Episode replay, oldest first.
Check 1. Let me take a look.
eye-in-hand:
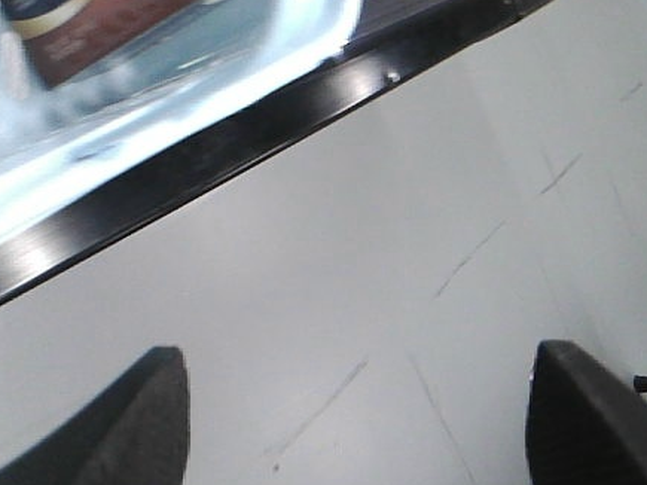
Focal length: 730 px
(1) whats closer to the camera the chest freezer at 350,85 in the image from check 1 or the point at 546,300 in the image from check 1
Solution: The chest freezer at 350,85 in the image from check 1
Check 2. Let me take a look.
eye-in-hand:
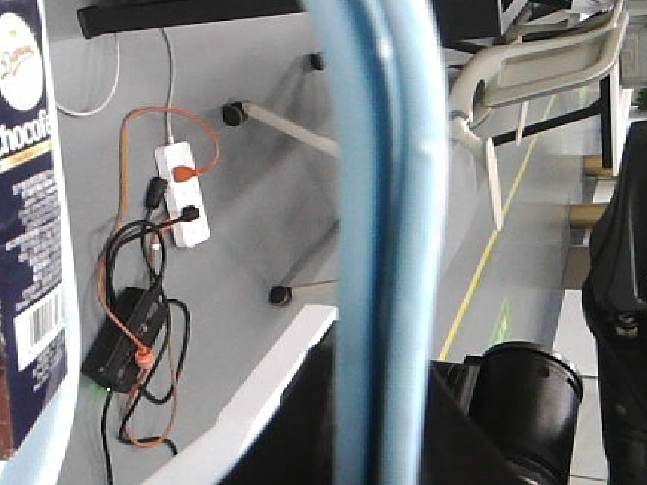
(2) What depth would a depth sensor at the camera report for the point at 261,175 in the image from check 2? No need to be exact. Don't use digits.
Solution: One hundred eighty-nine centimetres
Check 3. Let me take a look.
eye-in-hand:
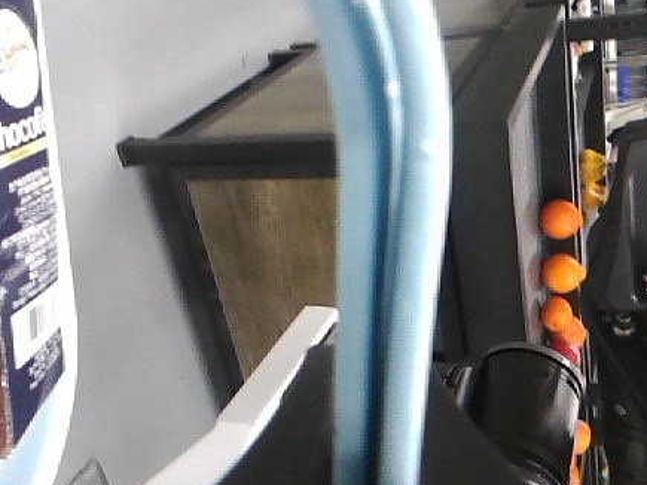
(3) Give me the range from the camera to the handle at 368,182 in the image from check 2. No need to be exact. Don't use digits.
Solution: Seven centimetres
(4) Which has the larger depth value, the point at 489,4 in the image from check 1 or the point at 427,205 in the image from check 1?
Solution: The point at 427,205 in the image from check 1
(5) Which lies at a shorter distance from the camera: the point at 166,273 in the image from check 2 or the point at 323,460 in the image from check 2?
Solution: The point at 323,460 in the image from check 2
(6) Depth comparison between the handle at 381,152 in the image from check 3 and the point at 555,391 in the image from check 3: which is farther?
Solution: The point at 555,391 in the image from check 3
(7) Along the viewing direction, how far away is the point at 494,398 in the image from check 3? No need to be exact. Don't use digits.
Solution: Thirty-six centimetres
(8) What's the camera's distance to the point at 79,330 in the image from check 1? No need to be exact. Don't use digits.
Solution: One hundred twenty-three centimetres
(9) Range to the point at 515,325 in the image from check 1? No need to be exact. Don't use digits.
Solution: Two hundred eleven centimetres
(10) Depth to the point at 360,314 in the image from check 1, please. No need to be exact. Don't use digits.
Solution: One hundred sixty-eight centimetres
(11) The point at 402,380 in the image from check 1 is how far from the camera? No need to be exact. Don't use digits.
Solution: One hundred seventy-four centimetres
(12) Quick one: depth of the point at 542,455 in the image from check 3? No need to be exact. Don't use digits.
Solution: Thirty-three centimetres
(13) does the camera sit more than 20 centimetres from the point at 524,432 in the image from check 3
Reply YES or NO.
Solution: YES
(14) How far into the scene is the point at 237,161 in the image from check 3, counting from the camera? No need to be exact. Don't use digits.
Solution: One hundred fourteen centimetres
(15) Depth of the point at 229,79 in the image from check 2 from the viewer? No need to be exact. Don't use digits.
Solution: One hundred seventy-four centimetres
